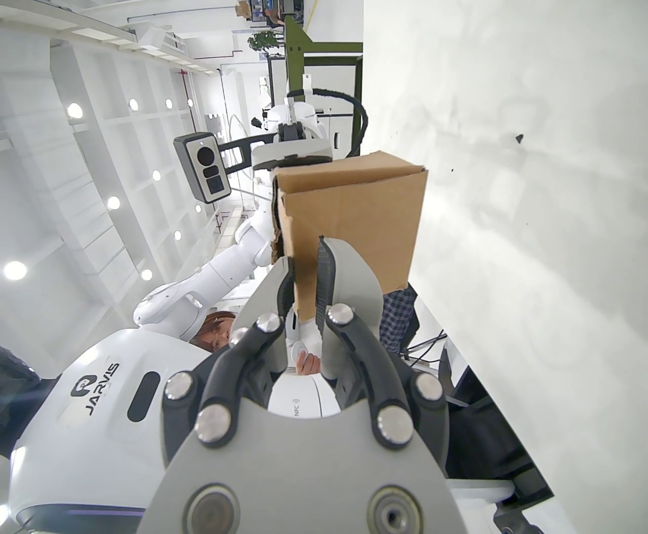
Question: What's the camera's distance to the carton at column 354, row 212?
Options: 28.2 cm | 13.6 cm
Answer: 13.6 cm

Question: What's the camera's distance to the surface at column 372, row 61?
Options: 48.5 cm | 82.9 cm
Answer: 48.5 cm

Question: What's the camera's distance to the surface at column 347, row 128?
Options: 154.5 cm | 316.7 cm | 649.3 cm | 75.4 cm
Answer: 154.5 cm

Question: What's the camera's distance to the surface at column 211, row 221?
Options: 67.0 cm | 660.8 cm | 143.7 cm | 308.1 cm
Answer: 660.8 cm

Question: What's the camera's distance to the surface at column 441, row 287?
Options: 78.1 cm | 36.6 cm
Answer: 36.6 cm

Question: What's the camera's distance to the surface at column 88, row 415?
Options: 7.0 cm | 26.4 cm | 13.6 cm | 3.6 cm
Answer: 26.4 cm

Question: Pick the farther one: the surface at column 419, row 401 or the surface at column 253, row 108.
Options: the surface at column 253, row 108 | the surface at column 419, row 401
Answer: the surface at column 253, row 108

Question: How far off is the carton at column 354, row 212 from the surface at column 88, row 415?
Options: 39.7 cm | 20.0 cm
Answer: 39.7 cm

